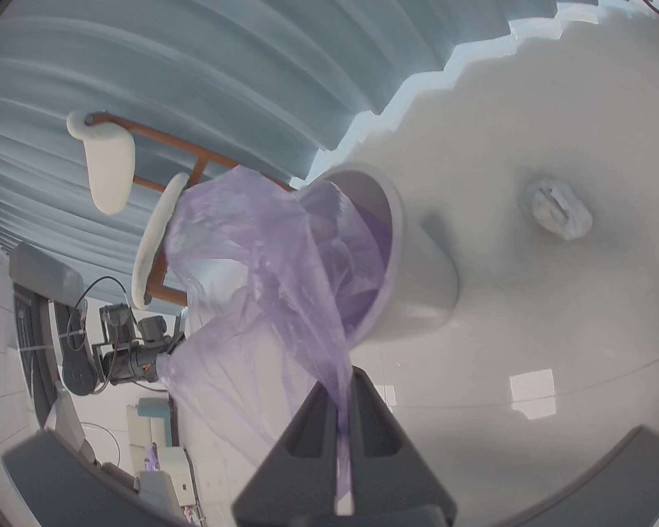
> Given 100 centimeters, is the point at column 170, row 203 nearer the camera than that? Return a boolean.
True
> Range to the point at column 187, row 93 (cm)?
~46.6 centimeters.
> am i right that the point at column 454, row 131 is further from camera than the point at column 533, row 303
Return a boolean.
True
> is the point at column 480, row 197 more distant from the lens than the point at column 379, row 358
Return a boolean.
False
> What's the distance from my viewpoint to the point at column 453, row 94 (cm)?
~40.2 centimeters.
